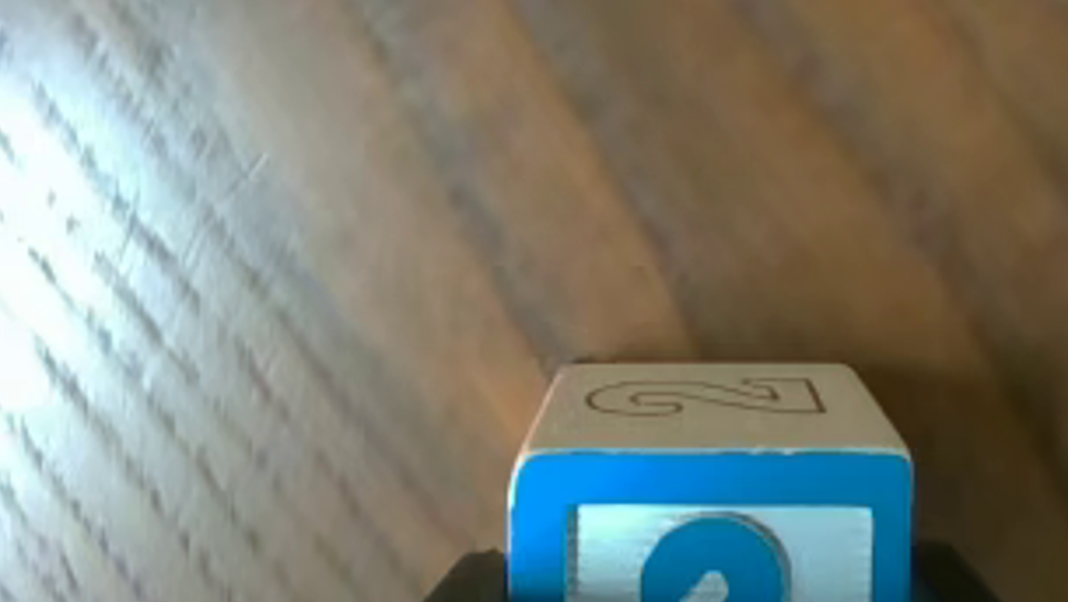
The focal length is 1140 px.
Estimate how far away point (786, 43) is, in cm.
11.1
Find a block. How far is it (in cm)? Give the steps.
Position in the image: (712, 474)
Edge pixels: (512, 595), (908, 595)
Size in pixels = 908 - 512 = 396 px
Actual size ≈ 2.9 cm
Depth = focal length * actual size / size in pixels = 1140 * 2.9 / 396 = 8.3 cm
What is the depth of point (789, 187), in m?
0.11
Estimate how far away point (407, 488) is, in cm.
11.5
